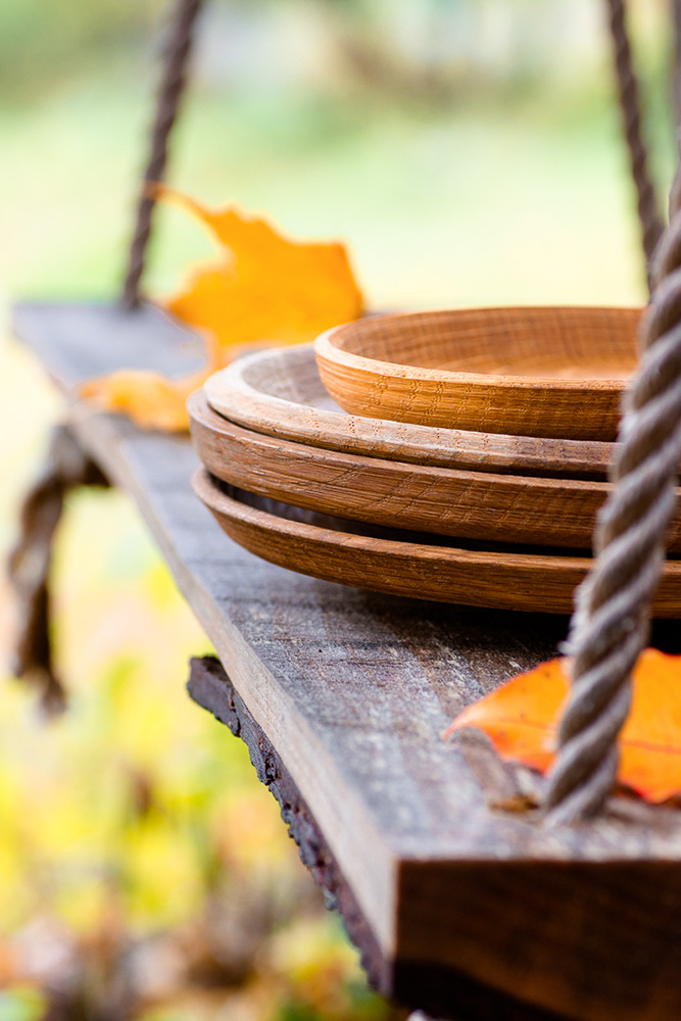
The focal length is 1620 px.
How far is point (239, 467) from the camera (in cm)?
71.1
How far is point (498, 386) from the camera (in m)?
0.667
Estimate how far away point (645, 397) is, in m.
0.535
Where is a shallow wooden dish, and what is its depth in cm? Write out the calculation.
Location: (327, 427)
Endpoints: (204, 384), (602, 476)
Apparent size = sqrt((602 - 204)^2 + (476 - 384)^2) = 408 px
Physical size: about 17.0 cm
Distance = focal length * physical size / apparent size = 1620 * 17.0 / 408 = 67.5 cm
